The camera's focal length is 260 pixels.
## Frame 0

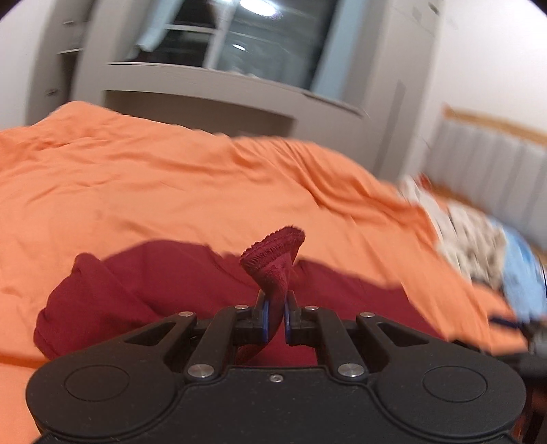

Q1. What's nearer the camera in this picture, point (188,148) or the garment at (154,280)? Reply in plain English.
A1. Of the two, point (188,148) and the garment at (154,280), the one nearest the camera is the garment at (154,280).

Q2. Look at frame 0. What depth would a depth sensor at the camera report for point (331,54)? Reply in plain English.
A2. Point (331,54) lies at roughly 1788 mm from the camera.

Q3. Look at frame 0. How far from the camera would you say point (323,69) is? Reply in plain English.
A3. Point (323,69) has a depth from the camera of 1846 mm.

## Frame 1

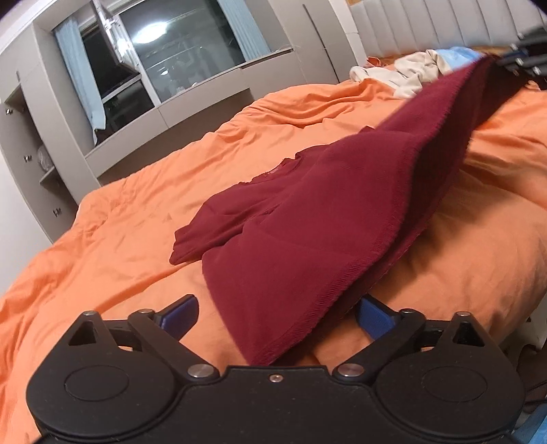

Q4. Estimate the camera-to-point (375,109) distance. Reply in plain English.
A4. The distance between the lens and point (375,109) is 672 mm.

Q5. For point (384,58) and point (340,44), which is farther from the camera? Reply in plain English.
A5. Of point (384,58) and point (340,44), the more remote from the camera is point (340,44).

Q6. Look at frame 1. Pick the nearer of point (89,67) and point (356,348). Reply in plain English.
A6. Measured from the camera, the closer of point (89,67) and point (356,348) is point (356,348).

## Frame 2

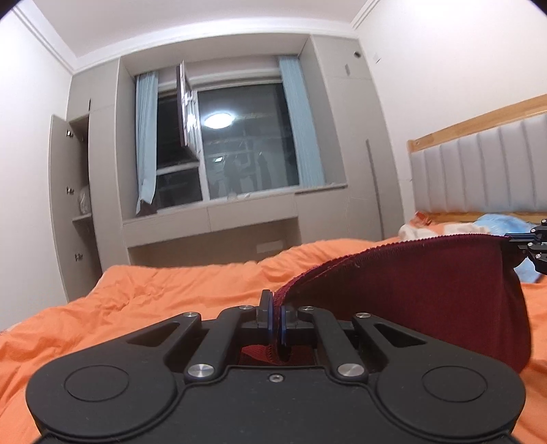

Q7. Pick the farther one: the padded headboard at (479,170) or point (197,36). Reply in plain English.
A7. Comparing the padded headboard at (479,170) with point (197,36), the object at greater depth is point (197,36).

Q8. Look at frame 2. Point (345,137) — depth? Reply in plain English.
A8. The camera is separated from point (345,137) by 2036 mm.

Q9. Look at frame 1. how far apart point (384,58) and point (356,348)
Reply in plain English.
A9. The distance from point (384,58) to point (356,348) is 1748 mm.

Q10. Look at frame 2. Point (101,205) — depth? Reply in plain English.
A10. In camera coordinates, point (101,205) has a depth of 1685 mm.

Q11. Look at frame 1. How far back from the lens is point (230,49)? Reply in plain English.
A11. The estimated depth of point (230,49) from the camera is 2205 mm.

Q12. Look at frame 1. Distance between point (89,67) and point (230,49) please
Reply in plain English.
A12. Point (89,67) and point (230,49) sit about 1499 mm from each other.

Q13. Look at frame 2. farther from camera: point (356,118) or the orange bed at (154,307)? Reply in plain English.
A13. Between the orange bed at (154,307) and point (356,118), the one that lies farther from the camera is point (356,118).

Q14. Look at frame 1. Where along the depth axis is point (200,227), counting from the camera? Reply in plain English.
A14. The estimated depth of point (200,227) from the camera is 452 mm.

